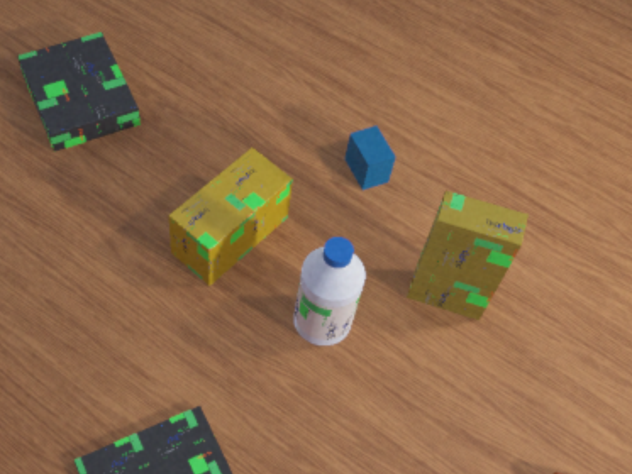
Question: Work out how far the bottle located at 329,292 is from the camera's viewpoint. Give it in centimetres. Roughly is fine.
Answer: Close to 93cm.

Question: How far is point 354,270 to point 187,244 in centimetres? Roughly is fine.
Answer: They're about 21cm apart.

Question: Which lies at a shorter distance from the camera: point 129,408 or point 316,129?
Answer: Point 129,408 is closer to the camera.

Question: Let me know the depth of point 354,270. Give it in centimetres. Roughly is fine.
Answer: I'd estimate 93cm.

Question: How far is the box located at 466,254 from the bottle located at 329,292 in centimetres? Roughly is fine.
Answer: Close to 15cm.

